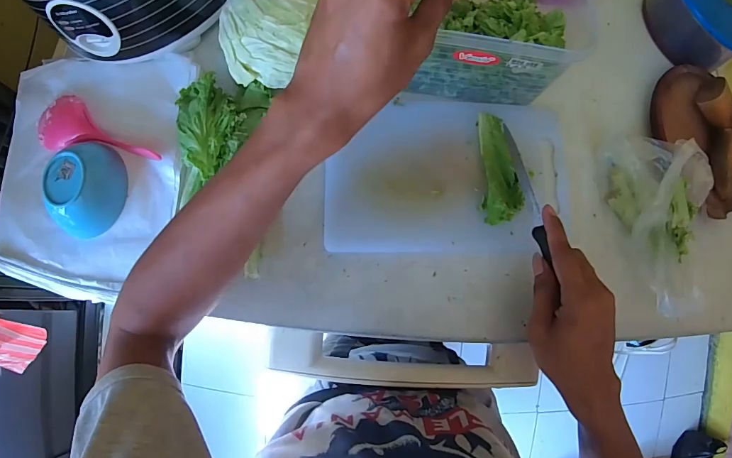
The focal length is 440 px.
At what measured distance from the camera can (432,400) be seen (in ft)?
1.277

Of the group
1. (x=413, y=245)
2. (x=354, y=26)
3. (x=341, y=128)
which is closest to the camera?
(x=354, y=26)

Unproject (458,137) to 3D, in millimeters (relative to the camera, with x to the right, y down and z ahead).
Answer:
(88, -86, 401)

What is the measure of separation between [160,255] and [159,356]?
7.7 cm

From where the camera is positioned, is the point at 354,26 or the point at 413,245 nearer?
the point at 354,26

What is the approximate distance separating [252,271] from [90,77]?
0.307 metres

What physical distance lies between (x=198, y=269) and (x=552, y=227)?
0.271 meters

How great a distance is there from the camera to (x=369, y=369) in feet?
1.376

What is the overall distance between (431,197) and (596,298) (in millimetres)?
175

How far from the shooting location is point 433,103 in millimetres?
411

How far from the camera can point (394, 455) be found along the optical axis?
28.5cm

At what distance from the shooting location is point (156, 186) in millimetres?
399

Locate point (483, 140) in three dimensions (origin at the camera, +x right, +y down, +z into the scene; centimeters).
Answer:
(11.4, -8.4, 40.5)

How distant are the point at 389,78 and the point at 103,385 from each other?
27.0 centimetres

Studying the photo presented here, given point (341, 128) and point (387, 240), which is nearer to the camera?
point (341, 128)

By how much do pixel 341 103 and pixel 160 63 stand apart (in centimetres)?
28.8

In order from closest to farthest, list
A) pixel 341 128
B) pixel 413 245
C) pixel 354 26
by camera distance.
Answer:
pixel 354 26 → pixel 341 128 → pixel 413 245

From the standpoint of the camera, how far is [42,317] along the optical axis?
1.355 metres

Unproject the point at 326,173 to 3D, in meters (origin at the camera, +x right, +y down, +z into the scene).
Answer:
(-0.037, -0.051, 0.399)

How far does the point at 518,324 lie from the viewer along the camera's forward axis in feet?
1.308

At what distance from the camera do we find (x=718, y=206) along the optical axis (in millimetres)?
403

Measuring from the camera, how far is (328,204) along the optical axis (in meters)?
0.400
